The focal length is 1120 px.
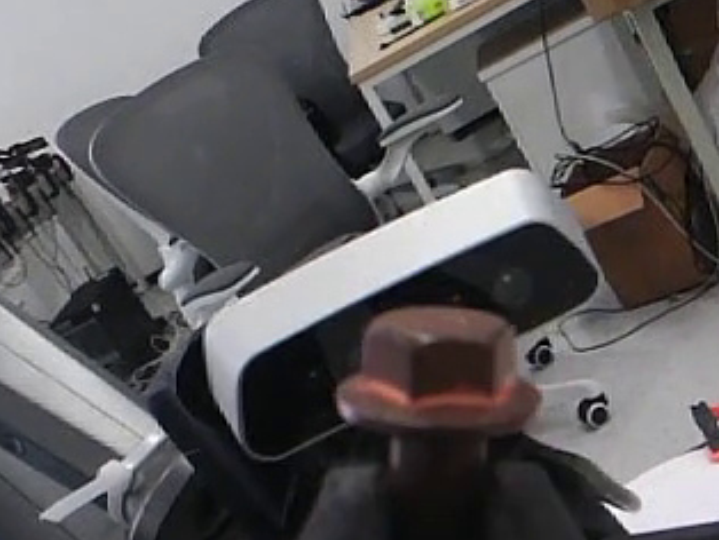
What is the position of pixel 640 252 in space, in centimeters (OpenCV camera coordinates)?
(57.6, -3.5, 227.8)

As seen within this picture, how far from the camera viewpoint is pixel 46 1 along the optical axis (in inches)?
148.61

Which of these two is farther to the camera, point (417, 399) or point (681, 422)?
point (681, 422)

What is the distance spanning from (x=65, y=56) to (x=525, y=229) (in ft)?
12.686

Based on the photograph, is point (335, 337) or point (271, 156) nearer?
point (335, 337)

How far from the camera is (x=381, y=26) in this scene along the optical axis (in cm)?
307.2

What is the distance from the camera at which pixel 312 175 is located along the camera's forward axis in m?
2.385

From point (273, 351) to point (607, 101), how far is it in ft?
8.032

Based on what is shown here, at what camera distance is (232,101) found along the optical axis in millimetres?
2391

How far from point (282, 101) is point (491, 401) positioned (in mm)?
2377

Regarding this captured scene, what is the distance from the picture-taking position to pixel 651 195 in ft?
7.243

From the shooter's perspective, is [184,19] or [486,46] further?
[184,19]

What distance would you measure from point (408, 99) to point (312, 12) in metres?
0.468

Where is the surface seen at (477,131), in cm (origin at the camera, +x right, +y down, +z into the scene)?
(39.2, -46.1, 370.2)

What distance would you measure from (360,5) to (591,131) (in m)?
1.250

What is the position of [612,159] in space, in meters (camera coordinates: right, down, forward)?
(0.536, -0.235, 2.343)

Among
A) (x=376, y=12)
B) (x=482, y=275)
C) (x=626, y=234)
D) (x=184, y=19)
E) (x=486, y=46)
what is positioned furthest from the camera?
(x=184, y=19)

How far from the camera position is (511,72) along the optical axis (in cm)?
257.1

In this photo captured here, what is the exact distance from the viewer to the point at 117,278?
3.852 metres

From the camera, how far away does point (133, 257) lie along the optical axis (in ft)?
13.403

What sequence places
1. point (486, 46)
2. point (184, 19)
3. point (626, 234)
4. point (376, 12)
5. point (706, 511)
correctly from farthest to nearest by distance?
point (184, 19) > point (376, 12) > point (486, 46) > point (626, 234) > point (706, 511)

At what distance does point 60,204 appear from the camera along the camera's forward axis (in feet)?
13.212

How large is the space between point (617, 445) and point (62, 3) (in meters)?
2.575
